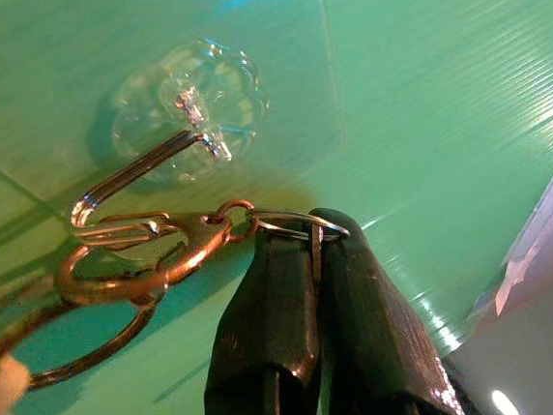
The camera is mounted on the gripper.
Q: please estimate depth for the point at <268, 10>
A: approximately 7.1 centimetres
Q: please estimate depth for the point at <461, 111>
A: approximately 11.6 centimetres
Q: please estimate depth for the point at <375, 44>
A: approximately 8.6 centimetres
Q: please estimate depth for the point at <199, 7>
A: approximately 6.6 centimetres
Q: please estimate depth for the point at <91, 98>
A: approximately 6.8 centimetres
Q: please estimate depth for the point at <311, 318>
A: approximately 6.6 centimetres
